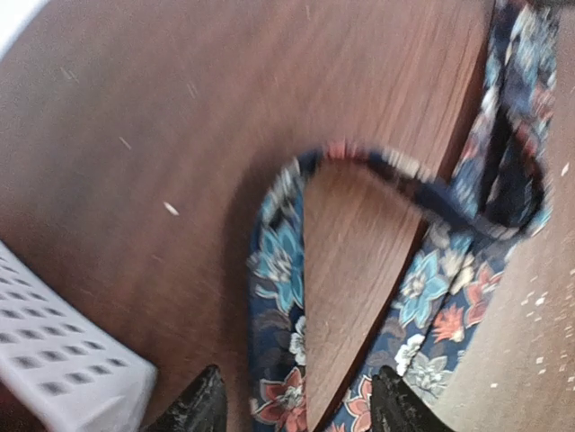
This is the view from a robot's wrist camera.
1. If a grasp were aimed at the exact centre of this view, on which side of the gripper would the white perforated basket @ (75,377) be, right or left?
Left.
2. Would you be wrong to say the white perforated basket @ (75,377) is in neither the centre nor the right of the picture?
No.
